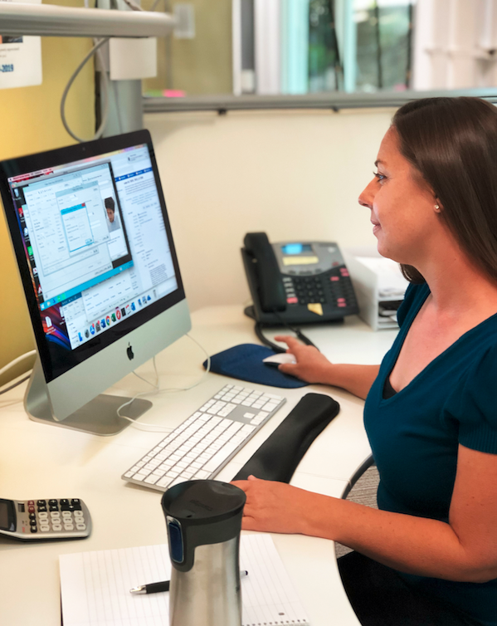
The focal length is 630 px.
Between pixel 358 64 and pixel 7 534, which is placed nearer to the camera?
pixel 7 534

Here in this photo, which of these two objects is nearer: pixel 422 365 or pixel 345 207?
pixel 422 365

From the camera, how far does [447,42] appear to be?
3.00 meters

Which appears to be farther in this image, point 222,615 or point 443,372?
point 443,372

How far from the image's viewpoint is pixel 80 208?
1010 mm

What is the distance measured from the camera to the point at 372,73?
385 centimetres

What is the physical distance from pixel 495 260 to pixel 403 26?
3026 mm

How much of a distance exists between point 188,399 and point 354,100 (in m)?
1.05

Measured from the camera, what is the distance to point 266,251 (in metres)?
1.63

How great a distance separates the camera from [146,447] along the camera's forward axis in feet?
3.35

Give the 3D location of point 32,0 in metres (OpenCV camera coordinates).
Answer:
(-0.41, -0.59, 1.19)

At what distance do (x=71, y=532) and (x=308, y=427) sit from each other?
1.43 ft

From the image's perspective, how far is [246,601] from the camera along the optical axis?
27.0 inches

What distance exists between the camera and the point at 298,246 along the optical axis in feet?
5.57

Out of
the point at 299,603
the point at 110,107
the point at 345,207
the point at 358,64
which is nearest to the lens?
the point at 299,603

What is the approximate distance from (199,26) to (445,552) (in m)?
3.05

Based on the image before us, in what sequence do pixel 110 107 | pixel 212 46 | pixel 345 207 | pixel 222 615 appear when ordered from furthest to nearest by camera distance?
pixel 212 46 > pixel 345 207 > pixel 110 107 > pixel 222 615

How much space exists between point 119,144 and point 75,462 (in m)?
0.55

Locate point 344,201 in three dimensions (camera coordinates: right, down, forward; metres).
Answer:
(0.28, -0.33, 1.87)

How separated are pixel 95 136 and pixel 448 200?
99 cm

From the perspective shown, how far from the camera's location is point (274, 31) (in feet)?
11.3

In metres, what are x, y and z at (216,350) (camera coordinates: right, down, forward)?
(-0.07, 0.09, 1.45)

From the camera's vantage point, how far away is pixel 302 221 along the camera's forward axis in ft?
6.10
